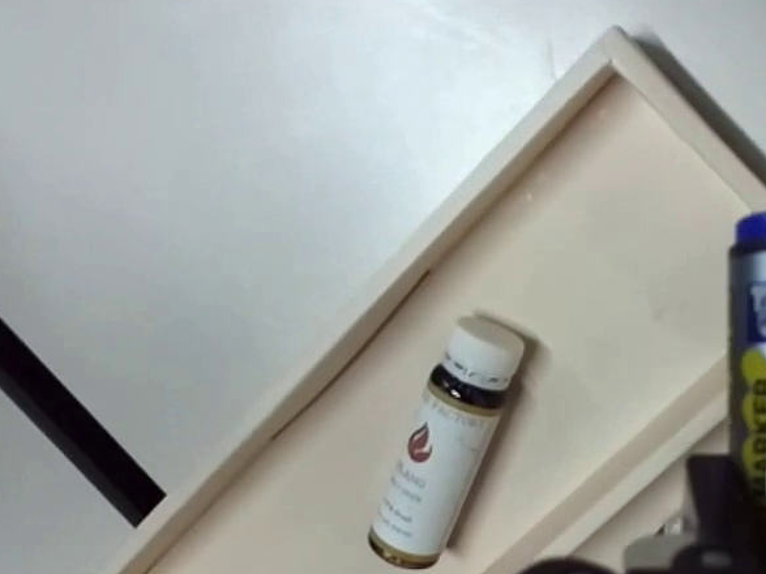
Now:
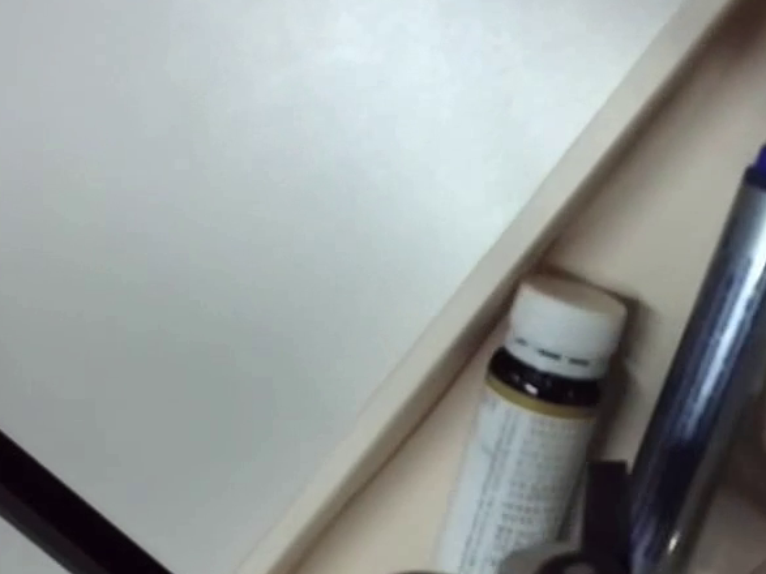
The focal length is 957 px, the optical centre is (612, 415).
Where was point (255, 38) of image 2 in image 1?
[245, 115]
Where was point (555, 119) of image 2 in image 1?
[438, 193]
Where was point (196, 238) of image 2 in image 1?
[191, 242]
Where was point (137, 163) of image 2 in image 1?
[156, 187]
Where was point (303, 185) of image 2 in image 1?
[267, 215]
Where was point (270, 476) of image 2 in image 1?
[225, 413]
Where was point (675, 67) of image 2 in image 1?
[500, 177]
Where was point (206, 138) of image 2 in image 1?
[205, 176]
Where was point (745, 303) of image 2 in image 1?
moved
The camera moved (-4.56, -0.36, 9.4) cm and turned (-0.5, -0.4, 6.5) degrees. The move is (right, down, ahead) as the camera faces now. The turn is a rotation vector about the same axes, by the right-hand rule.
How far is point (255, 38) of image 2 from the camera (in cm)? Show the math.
In image 1: (245, 115)
Lens distortion: small
Corrected for the turn = (245, 115) rotated by (0.5, 0.4, -6.5) degrees = (220, 150)
Parallax in y = 150 − 38 = 112 px
Pixels from centre = 150 − 415 = -265 px
Depth = (focal length × move down − pixels from centre × move ahead) ÷ parallax = (957 × (-0.36) − (-265) × 9.4) ÷ 112 = (-344.52 − (-2491)) ÷ 112 = 2146.48 ÷ 112 = 19.2 cm
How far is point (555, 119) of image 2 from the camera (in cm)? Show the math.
In image 1: (438, 193)
Lens distortion: small
Corrected for the turn = (438, 193) rotated by (0.5, 0.4, -6.5) degrees = (420, 205)
Parallax in x = 420 − 555 = -135 px
Pixels from centre = 420 − 612 = -192 px
Depth = (focal length × move right − pixels from centre × move ahead) ÷ parallax = (957 × (-4.56) − (-192) × 9.4) ÷ (-135) = (-4363.92 − (-1804.8)) ÷ (-135) = -2559.12 ÷ (-135) = 19.0 cm
